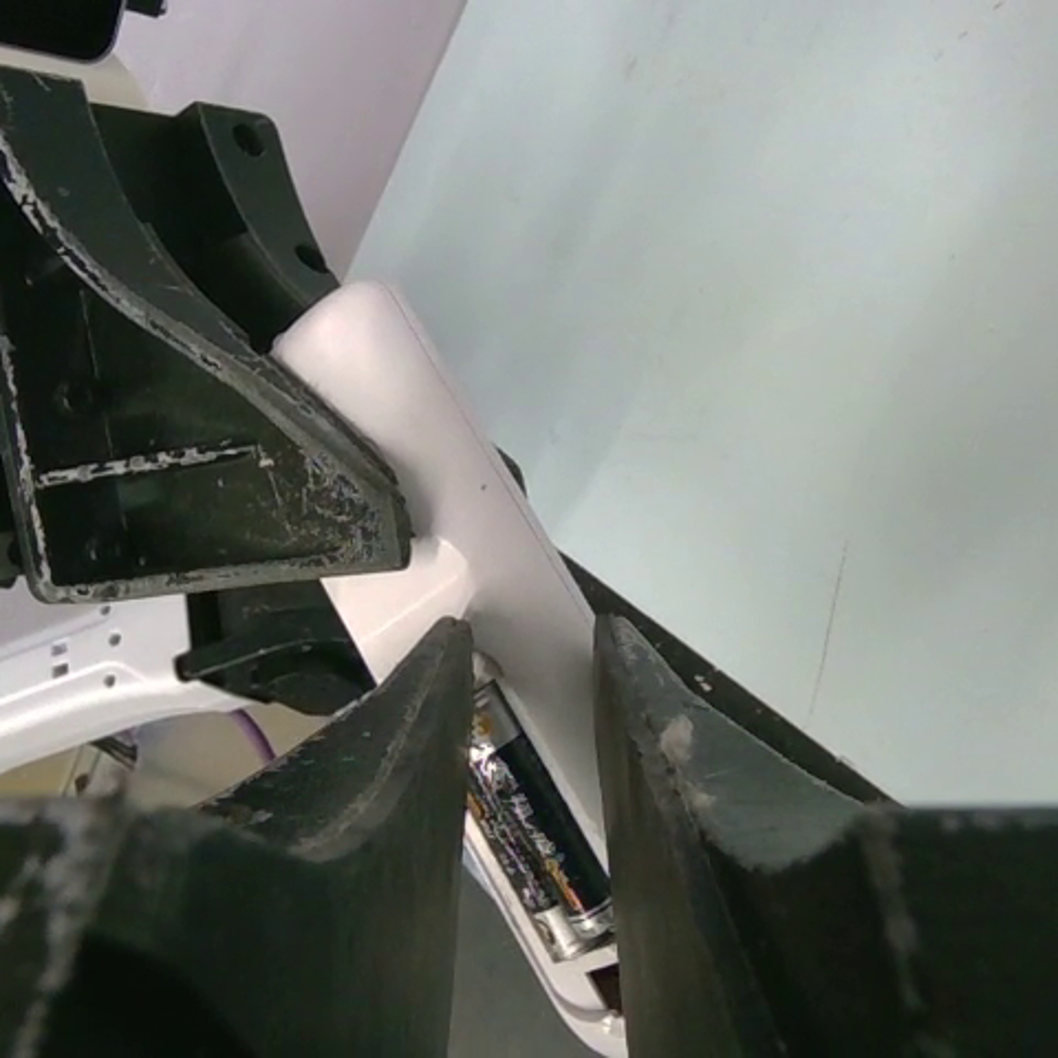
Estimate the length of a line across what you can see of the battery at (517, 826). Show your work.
Real size: about 1.5 cm
Edge pixels: (488, 843), (562, 801)
Size in the image = sqrt((562 - 488)^2 + (843 - 801)^2) = 85 px
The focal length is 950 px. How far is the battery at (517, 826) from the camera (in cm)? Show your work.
Distance from the camera = focal length * real size / size in the image = 950 * 1.5 / 85 = 16.8 cm
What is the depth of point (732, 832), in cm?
6.8
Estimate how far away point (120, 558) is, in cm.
18.1
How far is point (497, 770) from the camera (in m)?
0.154
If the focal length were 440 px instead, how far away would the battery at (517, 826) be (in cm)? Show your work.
Distance from the camera = focal length * real size / size in the image = 440 * 1.5 / 85 = 7.8 cm
